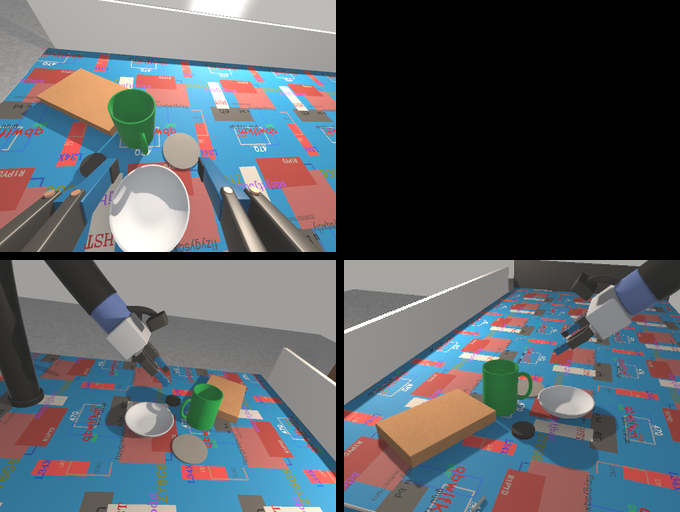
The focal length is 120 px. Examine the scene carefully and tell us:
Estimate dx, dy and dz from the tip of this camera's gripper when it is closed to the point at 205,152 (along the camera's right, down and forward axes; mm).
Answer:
(105, 33, 201)

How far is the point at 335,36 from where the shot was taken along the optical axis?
561mm

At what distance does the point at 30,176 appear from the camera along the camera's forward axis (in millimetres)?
242

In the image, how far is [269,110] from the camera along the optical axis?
43.6 centimetres

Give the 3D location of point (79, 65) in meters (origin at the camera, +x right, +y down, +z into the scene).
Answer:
(-0.315, -0.216, 0.435)

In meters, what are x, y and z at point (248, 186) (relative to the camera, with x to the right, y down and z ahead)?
(0.187, 0.140, 0.285)

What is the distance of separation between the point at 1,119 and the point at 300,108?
92.4 cm

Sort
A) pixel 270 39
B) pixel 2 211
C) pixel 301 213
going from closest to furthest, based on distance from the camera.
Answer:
pixel 2 211 < pixel 301 213 < pixel 270 39

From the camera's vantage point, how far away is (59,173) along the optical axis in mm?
251

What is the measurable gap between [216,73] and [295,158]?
0.391 meters

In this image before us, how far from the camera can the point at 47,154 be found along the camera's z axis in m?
0.267

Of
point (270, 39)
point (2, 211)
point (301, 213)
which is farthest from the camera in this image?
point (270, 39)

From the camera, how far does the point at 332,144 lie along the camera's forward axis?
38.6 cm

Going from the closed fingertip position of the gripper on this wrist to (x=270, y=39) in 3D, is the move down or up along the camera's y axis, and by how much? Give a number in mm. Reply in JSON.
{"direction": "up", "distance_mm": 429}

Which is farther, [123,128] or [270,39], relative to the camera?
[270,39]

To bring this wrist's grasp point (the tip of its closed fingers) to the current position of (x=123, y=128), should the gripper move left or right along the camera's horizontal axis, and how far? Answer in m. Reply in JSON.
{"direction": "left", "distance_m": 0.071}

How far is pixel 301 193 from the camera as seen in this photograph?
0.292 meters

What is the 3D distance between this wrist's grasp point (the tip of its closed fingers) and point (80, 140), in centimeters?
26.9

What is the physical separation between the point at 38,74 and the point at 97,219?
46.7cm

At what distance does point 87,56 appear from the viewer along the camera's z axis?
466mm

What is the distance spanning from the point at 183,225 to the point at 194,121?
249 millimetres

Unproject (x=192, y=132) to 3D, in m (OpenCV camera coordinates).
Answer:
(0.069, 0.020, 0.343)

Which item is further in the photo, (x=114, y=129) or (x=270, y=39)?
(x=270, y=39)

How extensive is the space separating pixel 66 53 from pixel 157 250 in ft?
2.149

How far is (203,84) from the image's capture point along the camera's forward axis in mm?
466

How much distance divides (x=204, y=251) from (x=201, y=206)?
0.067 metres

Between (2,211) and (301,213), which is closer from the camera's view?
(2,211)
